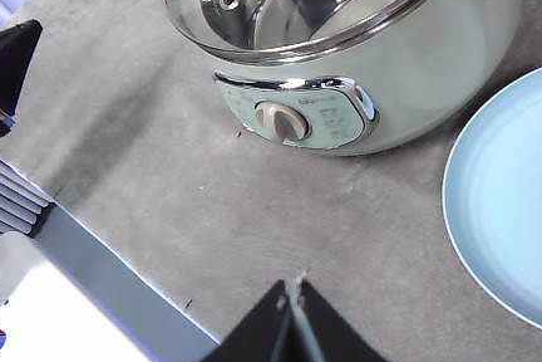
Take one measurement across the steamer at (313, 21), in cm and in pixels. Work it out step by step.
Real size ≈ 24.5 cm
Opposite edges: (172, 21), (517, 21)
Size in the image = 517 - 172 = 345 px
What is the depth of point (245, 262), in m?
0.454
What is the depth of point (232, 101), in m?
0.414
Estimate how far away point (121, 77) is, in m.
0.629
